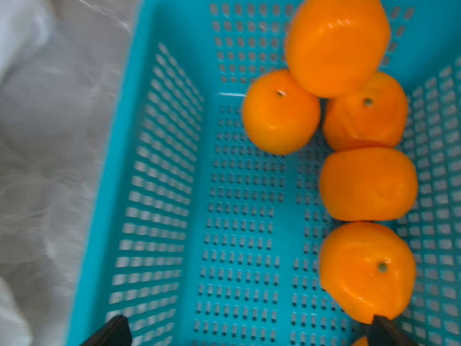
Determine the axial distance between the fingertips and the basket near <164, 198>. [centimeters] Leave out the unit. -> 12.1
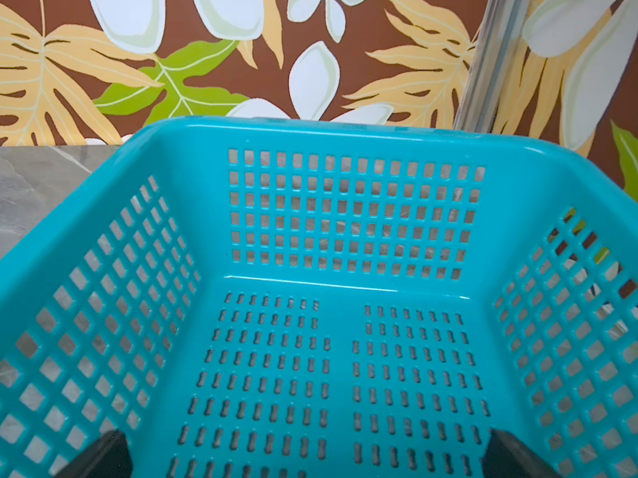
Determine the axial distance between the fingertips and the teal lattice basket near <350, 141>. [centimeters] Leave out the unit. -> 17.1
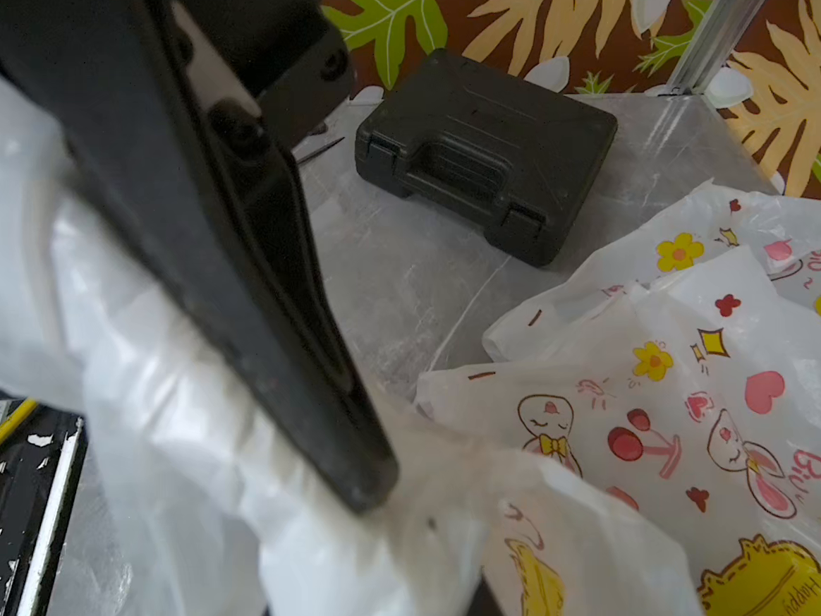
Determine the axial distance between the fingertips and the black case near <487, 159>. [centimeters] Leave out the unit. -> 40.4
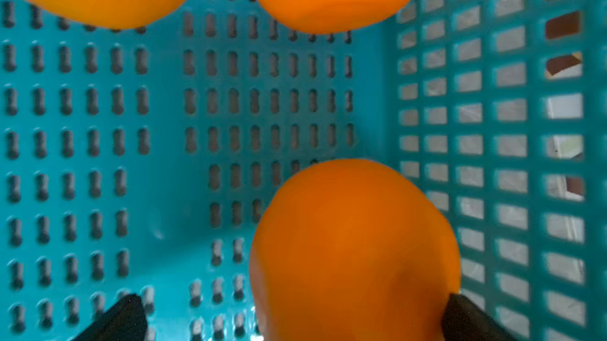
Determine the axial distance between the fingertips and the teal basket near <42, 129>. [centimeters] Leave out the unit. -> 4.1
